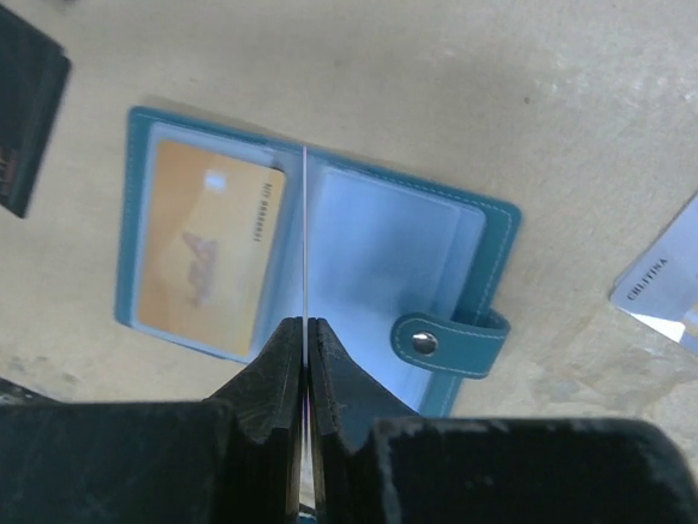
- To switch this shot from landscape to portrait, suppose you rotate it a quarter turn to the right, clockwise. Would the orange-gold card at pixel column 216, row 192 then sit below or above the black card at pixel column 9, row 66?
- below
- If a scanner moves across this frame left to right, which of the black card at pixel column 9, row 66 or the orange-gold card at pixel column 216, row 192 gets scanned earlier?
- the black card
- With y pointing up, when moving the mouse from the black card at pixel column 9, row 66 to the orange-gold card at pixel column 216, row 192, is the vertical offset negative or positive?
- negative
